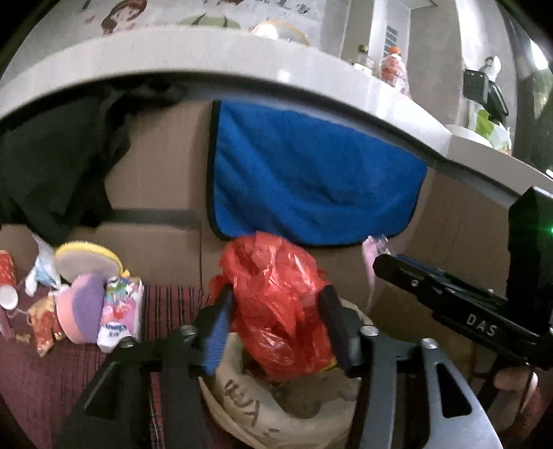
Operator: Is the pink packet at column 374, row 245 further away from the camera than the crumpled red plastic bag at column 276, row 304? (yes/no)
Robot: Yes
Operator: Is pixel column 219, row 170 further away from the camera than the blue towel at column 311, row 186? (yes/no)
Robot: No
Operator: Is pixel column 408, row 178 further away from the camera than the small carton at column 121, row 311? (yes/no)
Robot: Yes
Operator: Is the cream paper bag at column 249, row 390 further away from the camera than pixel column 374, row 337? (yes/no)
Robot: Yes
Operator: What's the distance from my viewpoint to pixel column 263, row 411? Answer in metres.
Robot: About 0.157 metres
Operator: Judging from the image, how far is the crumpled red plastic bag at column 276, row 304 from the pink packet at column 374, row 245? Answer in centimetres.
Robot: About 10.9 centimetres
